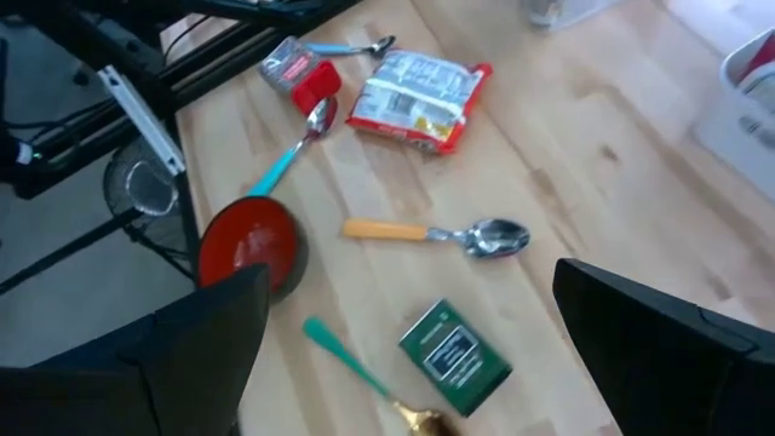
1. Suppose the white bin at (x=735, y=126) gets nudged to the right in the picture; would it end up more centred? Answer in JSON.
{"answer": "no"}
2. Between saying the white bin at (x=735, y=126) is on the photo's right and saying it is on the photo's left, which is the mistake, the second or the first? Answer in JSON.
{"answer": "the second"}
3. Is the claim 'the red bowl at (x=254, y=235) is not on the left side of the photo' correct? Answer in JSON.
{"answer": "no"}
